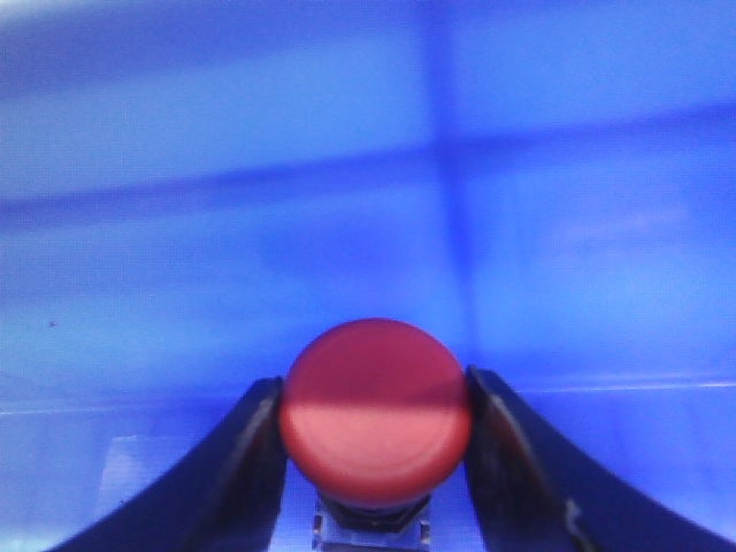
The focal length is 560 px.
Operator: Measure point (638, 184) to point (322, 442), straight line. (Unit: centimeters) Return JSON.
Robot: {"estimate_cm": 6.5}
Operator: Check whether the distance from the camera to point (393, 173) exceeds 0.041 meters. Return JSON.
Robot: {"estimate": true}
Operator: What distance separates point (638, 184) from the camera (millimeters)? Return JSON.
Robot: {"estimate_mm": 86}
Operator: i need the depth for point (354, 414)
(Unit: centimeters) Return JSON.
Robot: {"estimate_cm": 9.7}
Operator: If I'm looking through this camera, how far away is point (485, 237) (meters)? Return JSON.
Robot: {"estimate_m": 0.098}
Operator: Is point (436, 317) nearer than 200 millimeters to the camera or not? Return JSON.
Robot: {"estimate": true}
